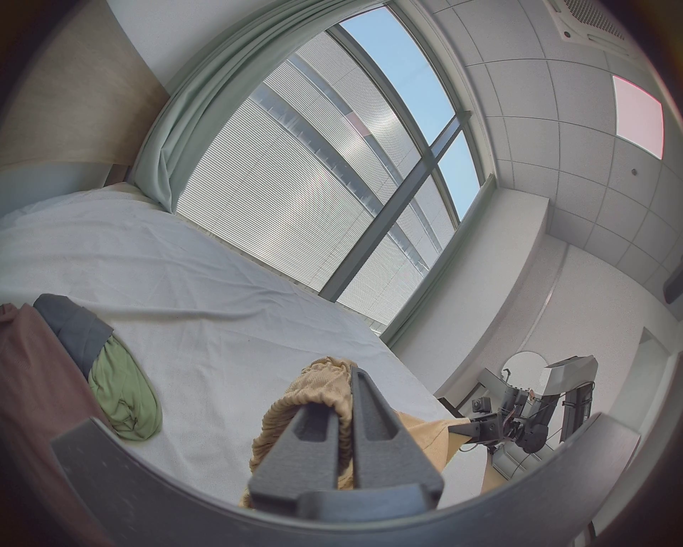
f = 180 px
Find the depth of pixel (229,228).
99.2 cm
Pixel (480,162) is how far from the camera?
192.6 cm
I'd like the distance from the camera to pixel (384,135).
124.6 cm
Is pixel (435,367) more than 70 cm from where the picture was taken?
yes
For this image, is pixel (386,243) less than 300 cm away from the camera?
yes
